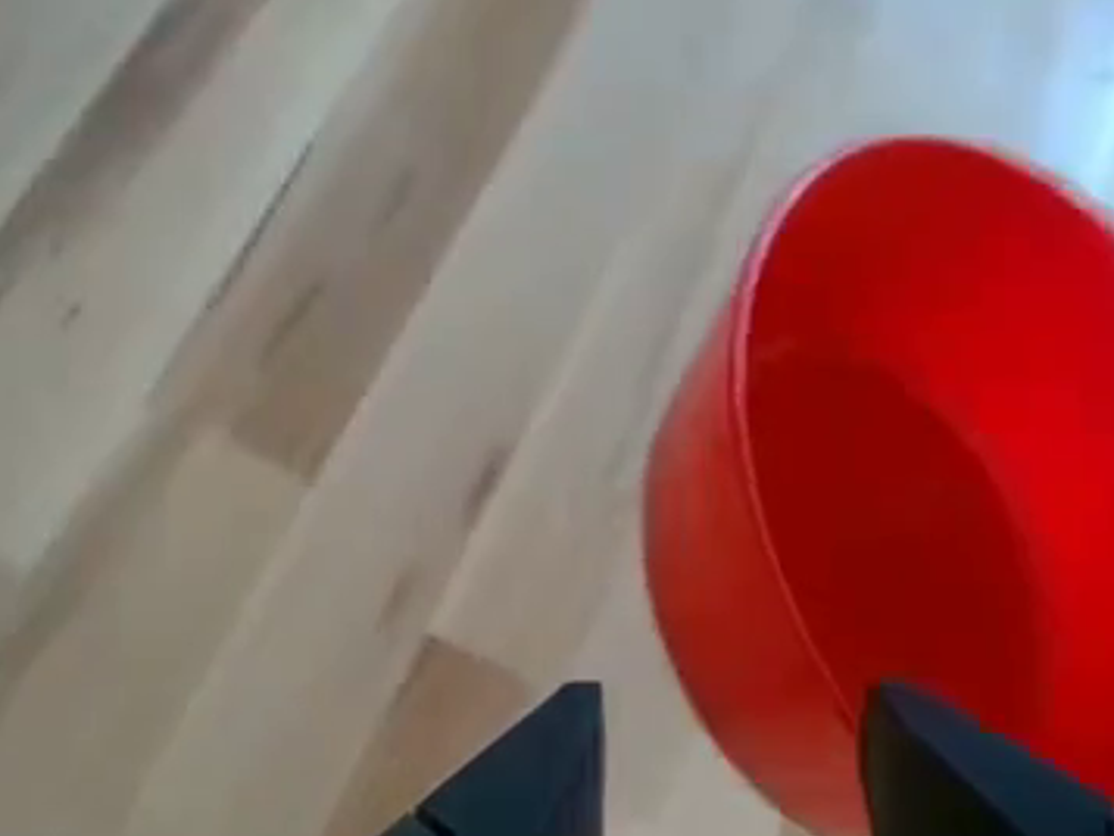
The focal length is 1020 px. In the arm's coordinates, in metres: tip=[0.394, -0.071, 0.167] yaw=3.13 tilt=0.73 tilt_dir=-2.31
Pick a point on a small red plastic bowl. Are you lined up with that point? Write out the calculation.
Small red plastic bowl: at (953, 422)
Spot straight below the gripper: (340, 718)
Gap right in the picture ≈ 0.081 m
Gap up in the picture ≈ 0.057 m
Picture right, in the arm's axes = (cos(yaw), sin(yaw)) = (cos(3.13), sin(3.13)) = (-1.000, 0.012)
Picture up, in the arm's axes = (-sin(yaw), cos(yaw)) = (-0.012, -1.000)
Move = gap right × picture right + gap up × picture up = 0.081 × (-1.000, 0.012) + 0.057 × (-0.012, -1.000) = (-0.082, -0.056) m
Target = tip + move = (0.394, -0.071) + (-0.082, -0.056) = (0.312, -0.127) m
Distance to move = √((-0.082)² + (-0.056)²) = 0.099 m
Lined up (within 0.02 m)? 0.099 ≥ 0.02, so no
